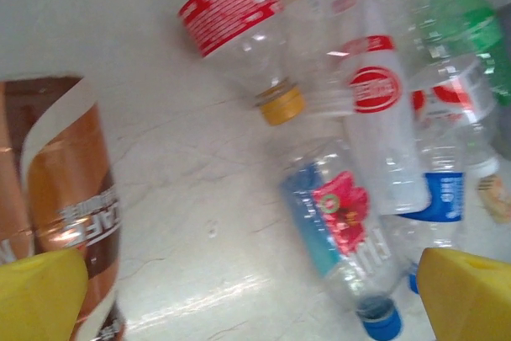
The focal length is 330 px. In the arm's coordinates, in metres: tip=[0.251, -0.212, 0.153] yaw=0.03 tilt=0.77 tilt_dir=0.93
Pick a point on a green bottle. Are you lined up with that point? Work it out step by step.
Green bottle: pixel (481, 24)
Spot straight below the gripper: (141, 221)
Gap right in the image ~ 0.297 m
Gap up in the image ~ 0.173 m
Image right, in the arm's axes = (cos(yaw), sin(yaw)) = (cos(0.03), sin(0.03)) = (1.000, 0.030)
Image up, in the arm's axes = (-sin(yaw), cos(yaw)) = (-0.030, 1.000)
Move = gap right * image right + gap up * image up = 0.297 * (1.000, 0.030) + 0.173 * (-0.030, 1.000) = (0.292, 0.182) m
Goal = tip + move = (0.251, -0.212) + (0.292, 0.182) = (0.543, -0.030) m
Distance to move = sqrt(0.292**2 + 0.182**2) = 0.344 m
Lined up (within 0.02 m)? 0.344 >= 0.02, so no
